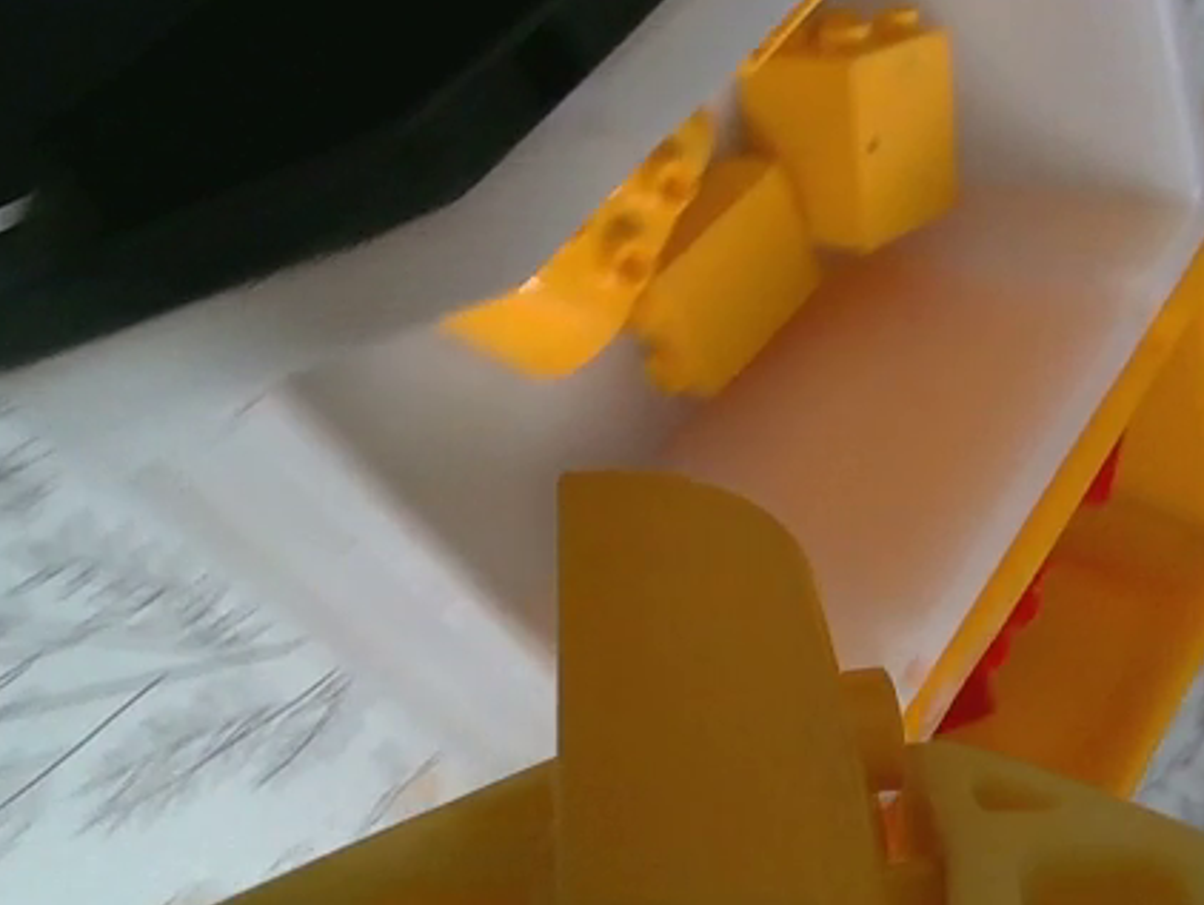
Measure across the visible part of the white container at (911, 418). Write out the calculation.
True size: about 17.8 cm
Opposite edges: (329, 635), (1180, 34)
Size in pixels = sqrt((1180 - 329)^2 + (635 - 34)^2) = 1042 px
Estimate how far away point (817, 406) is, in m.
0.229
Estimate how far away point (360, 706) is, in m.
0.203
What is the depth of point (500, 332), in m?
0.189
